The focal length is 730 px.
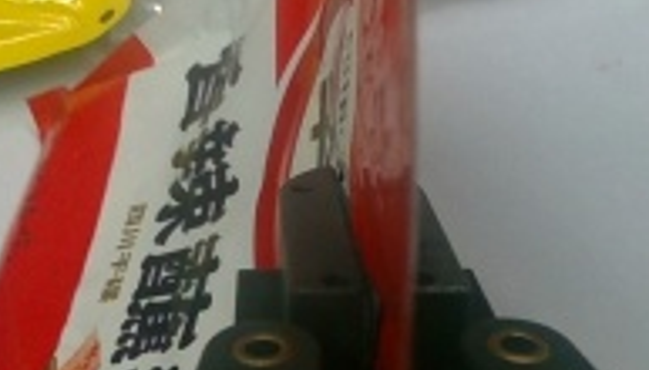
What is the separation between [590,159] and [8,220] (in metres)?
0.18

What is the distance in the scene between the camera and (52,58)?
0.26 meters

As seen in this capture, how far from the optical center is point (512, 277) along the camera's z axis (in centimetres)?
20.7

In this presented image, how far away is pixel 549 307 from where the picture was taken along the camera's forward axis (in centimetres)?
20.2

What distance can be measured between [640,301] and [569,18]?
9.9 cm

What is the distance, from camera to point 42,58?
26.5 centimetres

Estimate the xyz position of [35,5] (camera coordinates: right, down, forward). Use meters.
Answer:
(-0.103, -0.064, 0.254)

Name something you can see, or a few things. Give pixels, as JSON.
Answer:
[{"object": "red packet", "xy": [163, 220]}]

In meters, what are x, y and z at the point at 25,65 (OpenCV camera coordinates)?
(-0.111, -0.044, 0.265)

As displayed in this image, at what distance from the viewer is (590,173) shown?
220 mm

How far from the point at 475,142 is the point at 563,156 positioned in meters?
0.03

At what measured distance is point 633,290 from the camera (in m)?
0.20

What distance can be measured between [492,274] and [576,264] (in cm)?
2.3

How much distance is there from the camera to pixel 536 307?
202 millimetres

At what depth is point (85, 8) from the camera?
25.1 centimetres
